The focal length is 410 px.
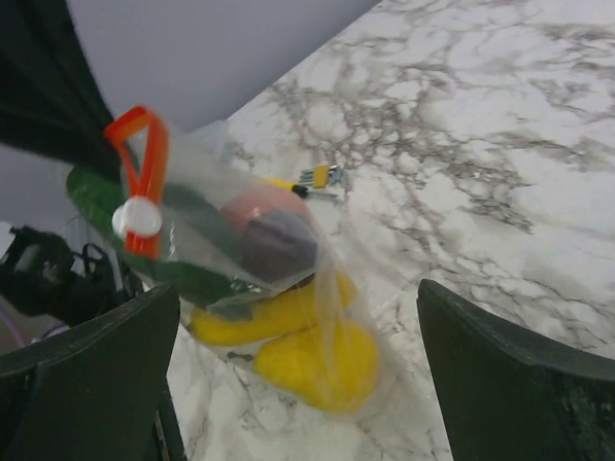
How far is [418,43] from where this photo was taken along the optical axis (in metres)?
0.618

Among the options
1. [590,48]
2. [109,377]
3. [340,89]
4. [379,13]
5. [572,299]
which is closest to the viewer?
[109,377]

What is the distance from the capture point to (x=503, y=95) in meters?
0.473

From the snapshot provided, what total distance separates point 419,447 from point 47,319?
1.823 ft

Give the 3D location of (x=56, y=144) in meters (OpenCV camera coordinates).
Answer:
(-0.141, -0.048, 0.228)

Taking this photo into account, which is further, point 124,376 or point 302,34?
point 302,34

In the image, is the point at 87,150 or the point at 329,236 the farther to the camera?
the point at 329,236

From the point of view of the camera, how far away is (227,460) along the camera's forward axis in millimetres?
355

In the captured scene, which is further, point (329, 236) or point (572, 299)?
point (329, 236)

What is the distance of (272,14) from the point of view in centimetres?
74.3

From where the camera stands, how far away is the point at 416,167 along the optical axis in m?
0.466

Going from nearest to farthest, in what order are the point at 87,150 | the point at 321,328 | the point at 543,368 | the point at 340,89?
the point at 543,368
the point at 87,150
the point at 321,328
the point at 340,89

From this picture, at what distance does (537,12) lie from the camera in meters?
0.538

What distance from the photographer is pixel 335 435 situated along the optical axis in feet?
1.072

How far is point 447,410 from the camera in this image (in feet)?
0.371

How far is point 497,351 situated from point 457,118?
45.3cm

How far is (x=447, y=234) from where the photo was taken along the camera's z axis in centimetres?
39.4

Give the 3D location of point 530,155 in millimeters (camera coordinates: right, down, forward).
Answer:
(226, -76, 405)

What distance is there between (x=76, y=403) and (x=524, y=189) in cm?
40.4

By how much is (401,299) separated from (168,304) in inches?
10.87

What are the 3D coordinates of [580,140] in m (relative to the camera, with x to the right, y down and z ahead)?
(0.268, -0.089, 0.390)

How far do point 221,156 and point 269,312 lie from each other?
421mm

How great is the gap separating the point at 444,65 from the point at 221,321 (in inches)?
19.15
